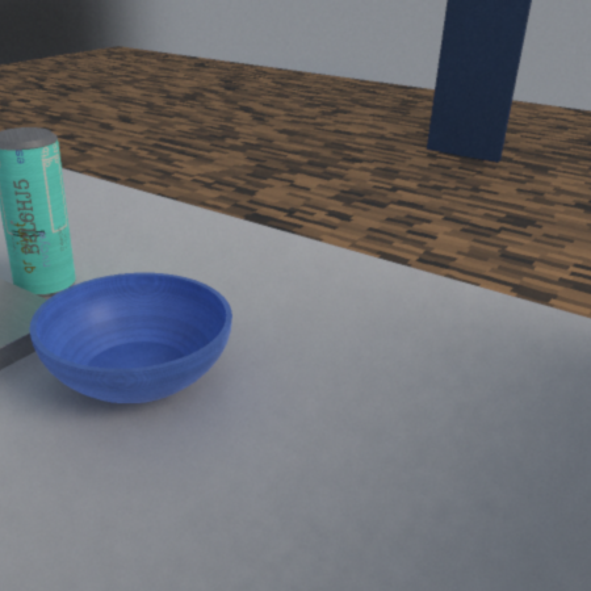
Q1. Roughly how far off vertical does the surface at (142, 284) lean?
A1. 10°

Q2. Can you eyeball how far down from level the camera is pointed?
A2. 28°

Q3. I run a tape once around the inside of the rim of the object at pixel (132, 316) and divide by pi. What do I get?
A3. 128 mm

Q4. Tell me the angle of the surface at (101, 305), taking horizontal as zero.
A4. 63°

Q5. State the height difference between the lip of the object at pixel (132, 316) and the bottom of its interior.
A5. 43 mm

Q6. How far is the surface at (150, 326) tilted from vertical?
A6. 47°

